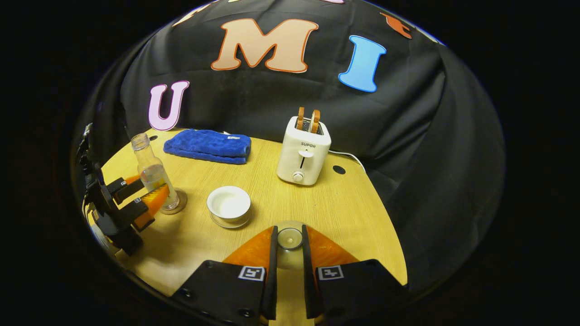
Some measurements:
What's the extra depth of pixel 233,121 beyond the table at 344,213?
0.213 metres

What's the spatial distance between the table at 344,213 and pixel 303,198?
0.125 metres

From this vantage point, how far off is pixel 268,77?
0.452 metres

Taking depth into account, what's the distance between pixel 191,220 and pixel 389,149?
0.789 metres

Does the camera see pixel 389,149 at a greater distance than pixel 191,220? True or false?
true

